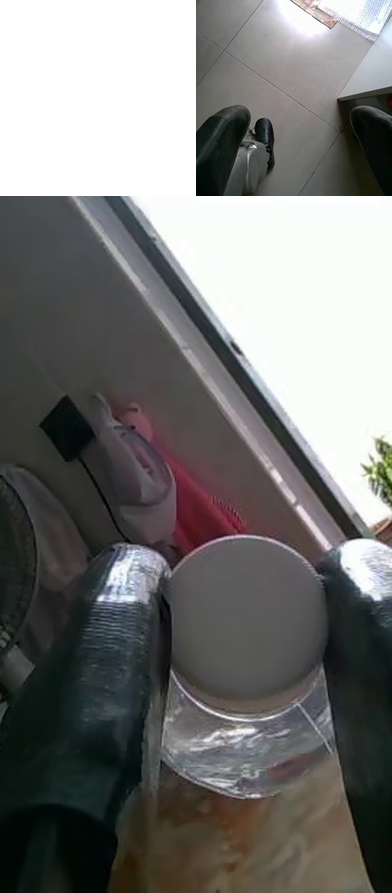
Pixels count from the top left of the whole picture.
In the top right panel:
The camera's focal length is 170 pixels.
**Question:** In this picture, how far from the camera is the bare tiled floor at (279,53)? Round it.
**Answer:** approx. 69 centimeters

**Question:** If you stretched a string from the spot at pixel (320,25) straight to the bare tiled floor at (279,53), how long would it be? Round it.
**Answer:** approx. 21 centimeters

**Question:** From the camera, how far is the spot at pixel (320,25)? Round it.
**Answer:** approx. 71 centimeters

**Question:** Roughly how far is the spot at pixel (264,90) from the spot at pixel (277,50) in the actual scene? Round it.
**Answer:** approx. 18 centimeters

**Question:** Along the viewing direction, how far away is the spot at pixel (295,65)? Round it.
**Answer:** approx. 69 centimeters

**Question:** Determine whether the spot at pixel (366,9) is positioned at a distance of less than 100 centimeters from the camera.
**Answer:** yes

